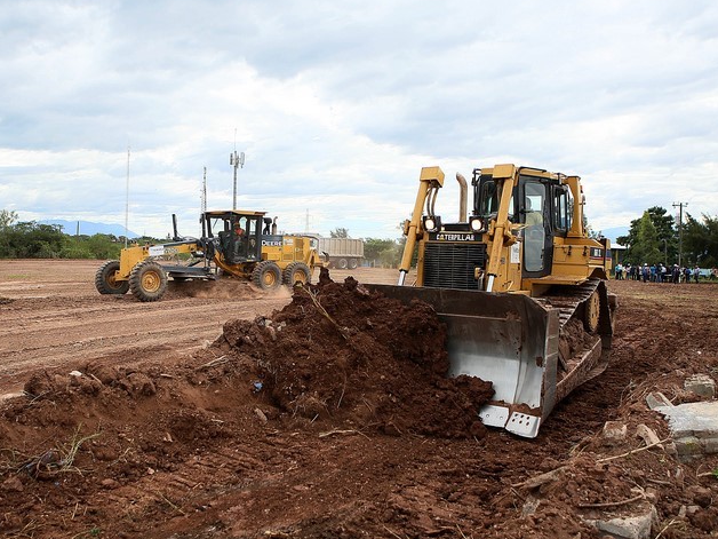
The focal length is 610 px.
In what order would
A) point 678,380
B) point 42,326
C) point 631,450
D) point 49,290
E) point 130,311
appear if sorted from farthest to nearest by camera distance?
point 49,290, point 130,311, point 42,326, point 678,380, point 631,450

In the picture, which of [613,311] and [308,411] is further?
[613,311]

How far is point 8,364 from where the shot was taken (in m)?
8.22

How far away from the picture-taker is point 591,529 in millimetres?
3696

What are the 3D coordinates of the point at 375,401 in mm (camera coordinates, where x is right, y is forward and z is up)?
(164, 6165, -1323)

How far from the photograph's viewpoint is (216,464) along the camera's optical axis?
4944 mm

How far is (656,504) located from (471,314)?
10.1 ft

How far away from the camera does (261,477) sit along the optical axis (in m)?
4.70

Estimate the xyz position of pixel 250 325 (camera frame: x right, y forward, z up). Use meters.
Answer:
(-1.33, 7.49, -0.69)

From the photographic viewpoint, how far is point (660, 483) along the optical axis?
170 inches

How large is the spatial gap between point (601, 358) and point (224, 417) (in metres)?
6.10

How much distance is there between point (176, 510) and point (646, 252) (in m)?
55.0

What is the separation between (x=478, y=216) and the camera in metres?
8.33

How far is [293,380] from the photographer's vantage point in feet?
21.2

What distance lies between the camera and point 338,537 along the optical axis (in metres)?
3.78

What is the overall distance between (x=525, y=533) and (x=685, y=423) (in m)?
2.20

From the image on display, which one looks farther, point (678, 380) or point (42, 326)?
point (42, 326)

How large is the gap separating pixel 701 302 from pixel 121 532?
75.9ft

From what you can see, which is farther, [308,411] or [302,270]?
[302,270]

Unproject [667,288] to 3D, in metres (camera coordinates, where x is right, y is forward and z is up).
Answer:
(15.60, 31.66, -1.00)

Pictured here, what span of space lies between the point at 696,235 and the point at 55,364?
2112 inches

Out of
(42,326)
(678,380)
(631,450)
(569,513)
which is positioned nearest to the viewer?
(569,513)

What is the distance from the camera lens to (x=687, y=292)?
1136 inches
